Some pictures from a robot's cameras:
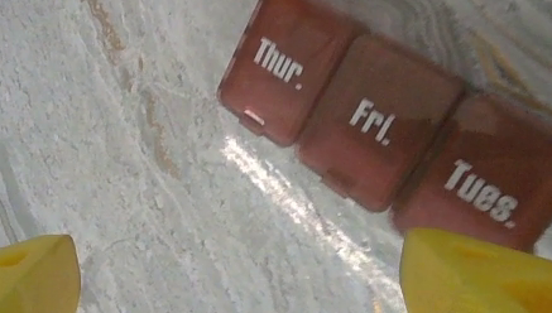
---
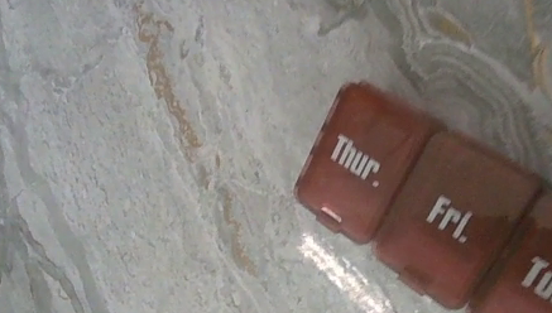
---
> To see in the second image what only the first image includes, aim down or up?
down
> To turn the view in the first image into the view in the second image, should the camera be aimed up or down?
up
